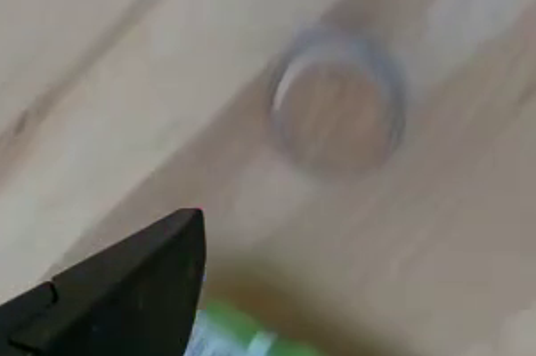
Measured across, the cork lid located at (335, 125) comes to 5 cm.
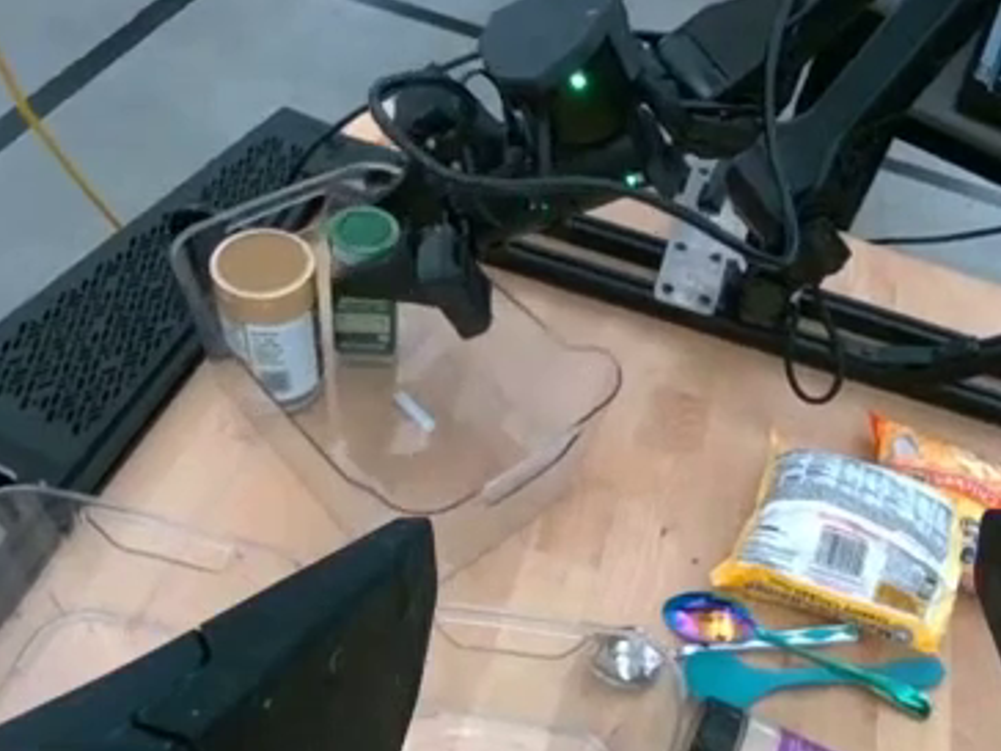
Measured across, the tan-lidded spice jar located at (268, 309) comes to 6 cm.
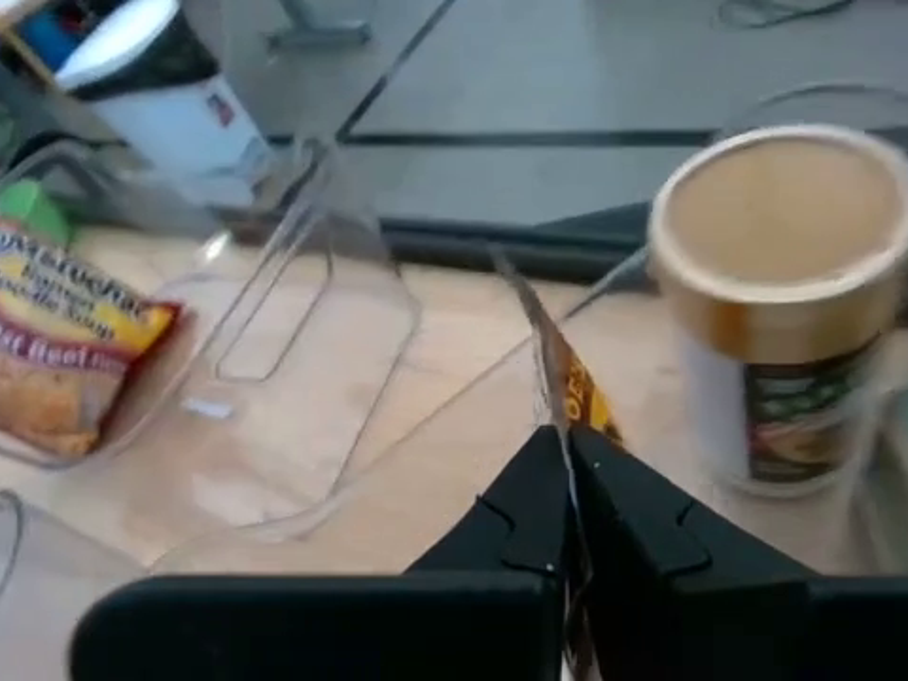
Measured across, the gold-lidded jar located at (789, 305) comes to 6 cm.
